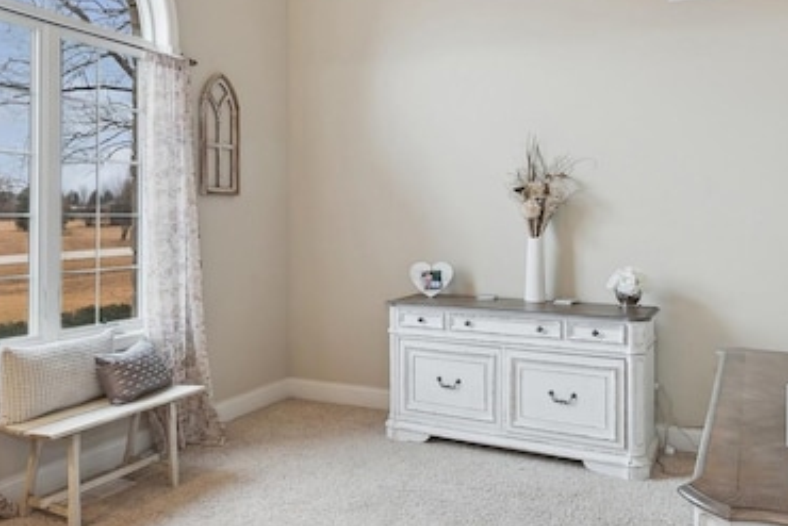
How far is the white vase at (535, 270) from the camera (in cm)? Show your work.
Edges: (535, 237), (535, 303)
Actual size ≈ 36.6 cm
Size in pixels = 303 - 237 = 66 px
Focal length ≈ 690 px
Distance = focal length × actual size / size in pixels = 690 × 36.6 / 66 = 382.6 cm
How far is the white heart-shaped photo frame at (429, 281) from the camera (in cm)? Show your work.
Edges: (409, 274), (454, 274)
Actual size ≈ 26.3 cm
Size in pixels = 454 - 409 = 45 px
Distance = focal length × actual size / size in pixels = 690 × 26.3 / 45 = 403.3 cm
